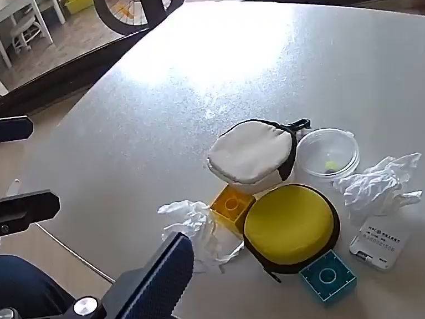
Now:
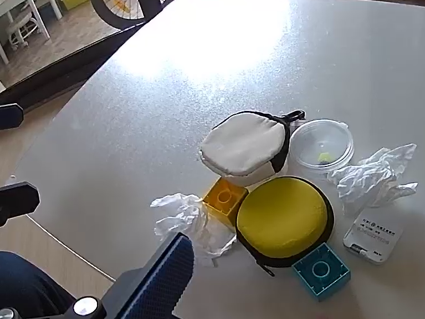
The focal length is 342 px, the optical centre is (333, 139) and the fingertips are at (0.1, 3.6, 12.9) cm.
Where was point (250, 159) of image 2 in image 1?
[258, 167]
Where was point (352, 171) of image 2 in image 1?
[357, 179]
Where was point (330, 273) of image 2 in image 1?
[336, 280]
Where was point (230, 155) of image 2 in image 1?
[238, 163]
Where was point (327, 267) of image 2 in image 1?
[334, 273]
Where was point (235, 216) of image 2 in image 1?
[243, 223]
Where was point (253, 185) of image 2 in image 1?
[260, 193]
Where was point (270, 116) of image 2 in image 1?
[276, 125]
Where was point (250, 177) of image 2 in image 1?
[258, 185]
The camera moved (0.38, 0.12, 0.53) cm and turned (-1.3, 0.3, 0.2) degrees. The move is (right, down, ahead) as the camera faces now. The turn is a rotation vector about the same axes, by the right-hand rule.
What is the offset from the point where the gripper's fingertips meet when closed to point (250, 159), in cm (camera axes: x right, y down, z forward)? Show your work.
Same point in image 1: (258, 167)
Lens distortion: small
With the camera's turn undone = (258, 167) rotated by (1.3, -0.3, -0.2) degrees = (256, 159)
Shift in x = 256 − 250 = 6 px, too small to triangulate
Depth ≈ 28.1 cm
Right of the camera ≈ -7.0 cm
Down from the camera ≈ 1.7 cm
From the fingertips = (right, down, depth) − fingertips = (-7.0, 1.7, 28.1) − (0.1, 3.6, 12.9) = (-7.1, -1.9, 15.2) cm
Is that point where the fingertips would close? no
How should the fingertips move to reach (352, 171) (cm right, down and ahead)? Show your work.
Same point in image 1: (357, 179)
Lens distortion: small
With the camera's turn undone = (357, 179) rotated by (1.3, -0.3, -0.2) degrees = (355, 171)
Shift in x = 355 − 352 = 3 px, too small to triangulate
Depth ≈ 28.3 cm
Right of the camera = (x − centre x) × depth / focal length = (352 − 333) × 28.3 / 342 = 1.6 cm
Down from the camera = (y − centre y) × depth / focal length = (171 − 139) × 28.3 / 342 = 2.6 cm
From the fingertips = (right, down, depth) − fingertips = (1.6, 2.6, 28.3) − (0.1, 3.6, 12.9) = (1.5, -1.0, 15.4) cm
Is that point where the fingertips would close? no
